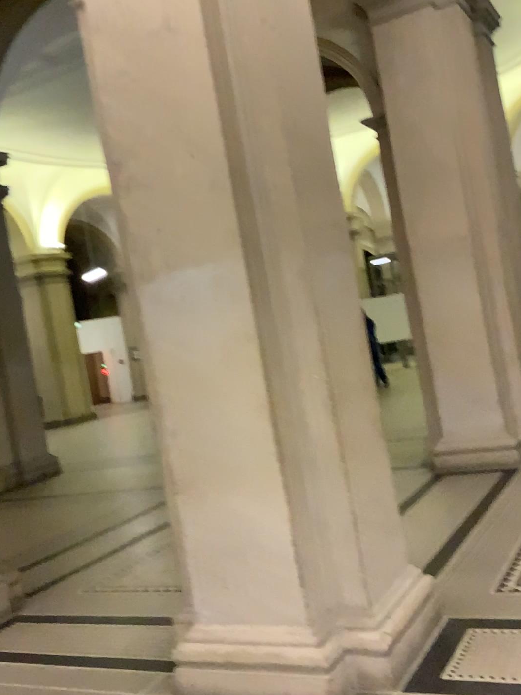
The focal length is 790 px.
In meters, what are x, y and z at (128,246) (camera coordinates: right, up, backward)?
(-0.57, 0.44, -3.38)

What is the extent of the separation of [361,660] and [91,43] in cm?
277

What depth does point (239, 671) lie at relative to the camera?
3.21m

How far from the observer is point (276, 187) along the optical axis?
3187 millimetres

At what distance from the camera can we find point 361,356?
348 centimetres

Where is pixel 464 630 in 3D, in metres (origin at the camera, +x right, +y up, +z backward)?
(0.88, -1.22, -3.44)

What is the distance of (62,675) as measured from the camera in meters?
3.74

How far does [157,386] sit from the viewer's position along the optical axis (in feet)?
11.4

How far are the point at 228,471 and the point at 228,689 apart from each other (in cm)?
88

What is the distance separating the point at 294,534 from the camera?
3.12 meters

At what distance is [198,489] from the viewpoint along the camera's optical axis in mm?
3283

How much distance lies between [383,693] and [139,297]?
74.2 inches

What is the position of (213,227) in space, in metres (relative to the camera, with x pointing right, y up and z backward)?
(-0.19, 0.48, -3.14)

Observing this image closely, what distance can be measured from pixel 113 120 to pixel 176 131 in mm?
300

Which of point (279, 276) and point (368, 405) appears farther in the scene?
point (368, 405)

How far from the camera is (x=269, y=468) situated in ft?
10.3

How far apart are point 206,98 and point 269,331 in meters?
0.96

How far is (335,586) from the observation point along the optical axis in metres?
3.14

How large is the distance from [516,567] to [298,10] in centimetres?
291
